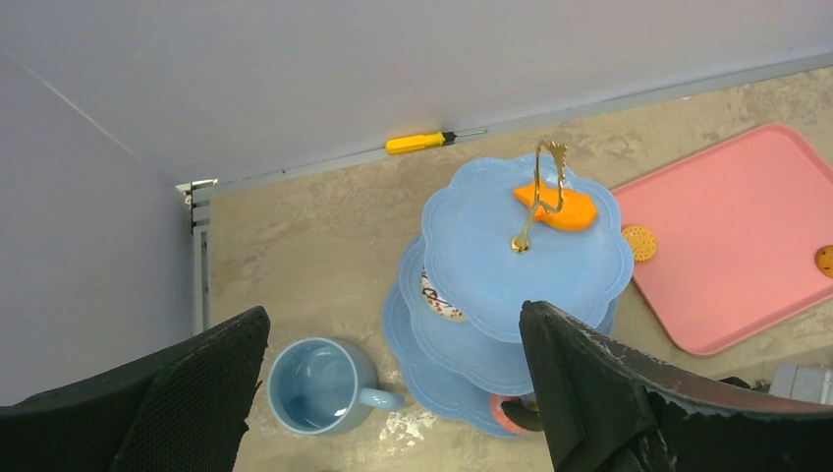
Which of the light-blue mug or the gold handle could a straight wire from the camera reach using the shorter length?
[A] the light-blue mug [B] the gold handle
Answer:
B
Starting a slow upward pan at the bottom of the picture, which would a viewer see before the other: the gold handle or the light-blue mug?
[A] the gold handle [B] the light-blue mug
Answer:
B
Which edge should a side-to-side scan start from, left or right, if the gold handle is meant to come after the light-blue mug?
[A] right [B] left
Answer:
B
